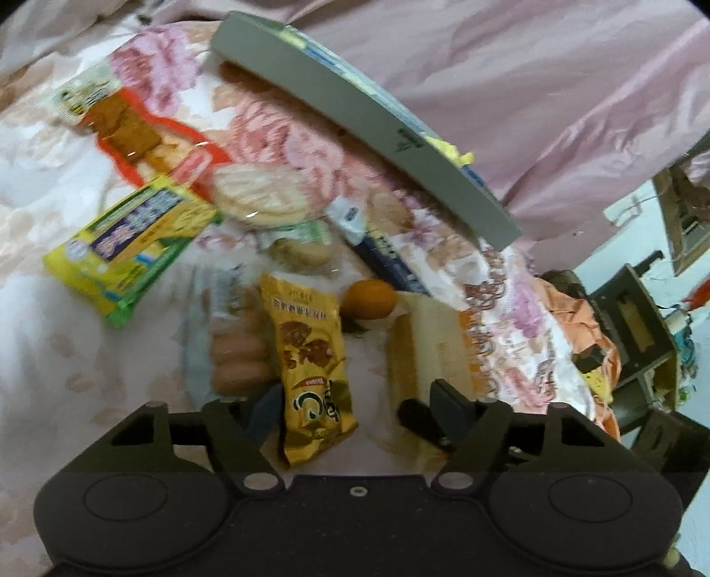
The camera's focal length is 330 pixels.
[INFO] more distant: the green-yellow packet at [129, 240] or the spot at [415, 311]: spot at [415, 311]
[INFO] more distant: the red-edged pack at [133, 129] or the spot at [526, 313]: spot at [526, 313]
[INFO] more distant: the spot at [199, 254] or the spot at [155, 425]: spot at [199, 254]
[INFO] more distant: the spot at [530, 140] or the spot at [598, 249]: spot at [598, 249]
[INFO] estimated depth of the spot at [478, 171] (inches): 25.6
